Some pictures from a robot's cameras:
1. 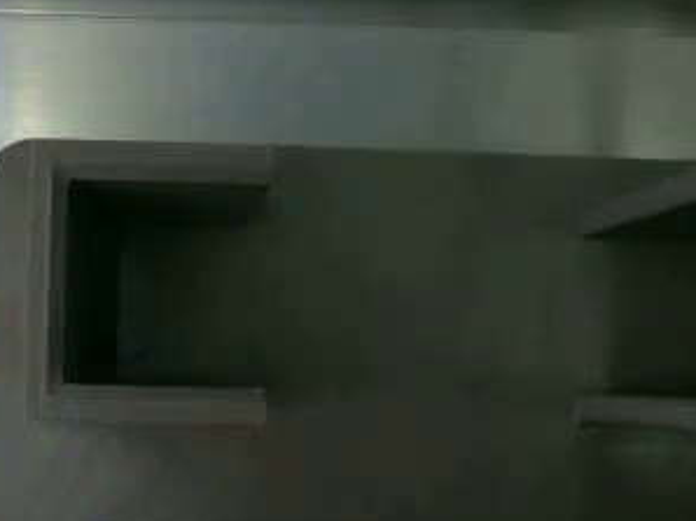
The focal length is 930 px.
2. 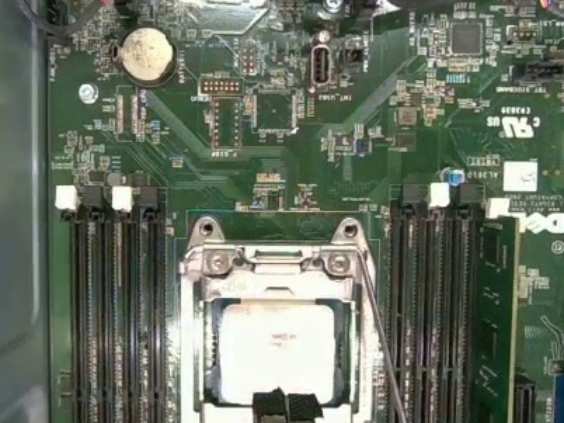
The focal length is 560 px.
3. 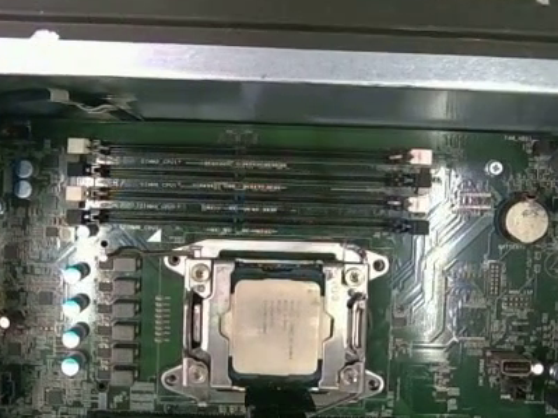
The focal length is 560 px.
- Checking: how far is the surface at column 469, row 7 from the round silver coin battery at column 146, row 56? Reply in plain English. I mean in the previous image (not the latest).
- I get 12.7 cm.
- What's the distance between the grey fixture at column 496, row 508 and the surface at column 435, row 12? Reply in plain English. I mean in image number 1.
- Straight line: 9.3 cm.
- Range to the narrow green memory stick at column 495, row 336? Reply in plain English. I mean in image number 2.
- 20.4 cm from the camera.
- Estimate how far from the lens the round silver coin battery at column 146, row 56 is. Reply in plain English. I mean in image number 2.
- 20.9 cm from the camera.
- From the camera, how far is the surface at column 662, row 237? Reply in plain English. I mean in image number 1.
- The depth is 17.4 cm.
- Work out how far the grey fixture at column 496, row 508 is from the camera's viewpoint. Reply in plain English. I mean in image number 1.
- 16.9 cm, roughly.
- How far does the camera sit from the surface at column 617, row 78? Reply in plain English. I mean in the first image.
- 18.8 cm from the camera.
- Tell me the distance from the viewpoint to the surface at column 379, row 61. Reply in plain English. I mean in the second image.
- The surface at column 379, row 61 sits about 21.9 cm away.
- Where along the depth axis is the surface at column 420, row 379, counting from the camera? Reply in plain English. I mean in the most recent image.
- 26.8 cm or so.
